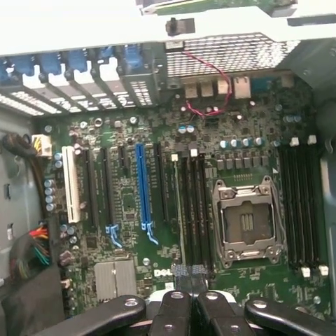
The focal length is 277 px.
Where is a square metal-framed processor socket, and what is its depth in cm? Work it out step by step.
Location: (245, 223)
Edges: (243, 186), (250, 259)
Size in the image = sqrt((250 - 243)^2 + (259 - 186)^2) = 73 px
Real size: about 8.6 cm
Depth = focal length * real size / size in the image = 277 * 8.6 / 73 = 32.6 cm
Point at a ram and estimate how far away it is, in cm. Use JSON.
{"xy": [180, 210], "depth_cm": 30.4}
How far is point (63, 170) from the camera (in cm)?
32.3
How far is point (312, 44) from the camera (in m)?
0.223
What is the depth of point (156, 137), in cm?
32.7
